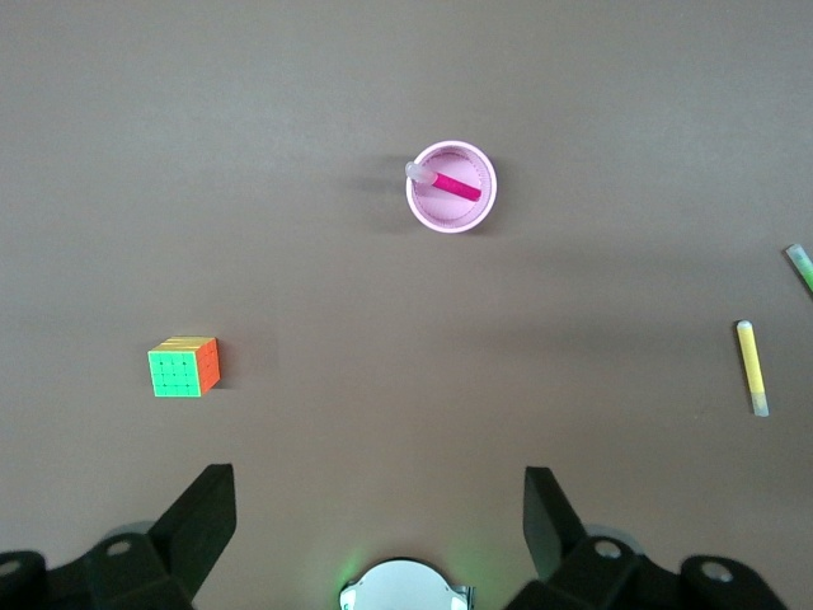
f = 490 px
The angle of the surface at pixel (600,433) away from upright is 90 deg.
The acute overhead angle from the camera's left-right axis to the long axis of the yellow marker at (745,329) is 71 deg.
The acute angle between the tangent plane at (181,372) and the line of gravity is 89 deg.
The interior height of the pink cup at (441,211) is 9.1 cm.
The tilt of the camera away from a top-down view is 14 deg.
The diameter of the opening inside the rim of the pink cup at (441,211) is 8.1 cm.
